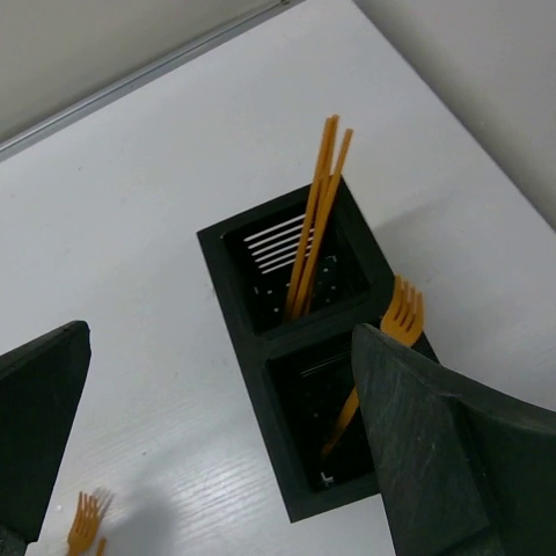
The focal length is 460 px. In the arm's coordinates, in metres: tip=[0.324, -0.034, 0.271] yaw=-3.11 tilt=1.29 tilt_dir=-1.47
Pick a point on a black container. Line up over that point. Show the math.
Black container: pixel (286, 404)
Going straight down, the gripper lands at: (288, 396)
Gap right in the image ~ -0.001 m
Gap up in the image ~ -0.005 m
Image right, in the arm's axes = (cos(yaw), sin(yaw)) = (cos(-3.11), sin(-3.11)) = (-1.000, -0.032)
Image up, in the arm's axes = (-sin(yaw), cos(yaw)) = (0.032, -1.000)
Move = gap right * image right + gap up * image up = -0.001 * (-1.000, -0.032) + (-0.005) * (0.032, -1.000) = (0.001, 0.005) m
New position = tip + move = (0.324, -0.034) + (0.001, 0.005) = (0.325, -0.029) m
Length of the move = sqrt(0.001**2 + 0.005**2) = 0.005 m
Already lined up (within 0.02 m)? 0.005 < 0.02, so yes
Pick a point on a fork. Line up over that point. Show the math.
Fork: pixel (93, 504)
Going straight down, the gripper lands at: (288, 396)
Gap right in the image ~ -0.190 m
Gap up in the image ~ -0.069 m
Image right, in the arm's axes = (cos(yaw), sin(yaw)) = (cos(-3.11), sin(-3.11)) = (-1.000, -0.032)
Image up, in the arm's axes = (-sin(yaw), cos(yaw)) = (0.032, -1.000)
Move = gap right * image right + gap up * image up = -0.190 * (-1.000, -0.032) + (-0.069) * (0.032, -1.000) = (0.188, 0.075) m
New position = tip + move = (0.324, -0.034) + (0.188, 0.075) = (0.512, 0.041) m
Length of the move = sqrt(0.188**2 + 0.075**2) = 0.202 m
Already lined up (within 0.02 m)? 0.202 >= 0.02, so no
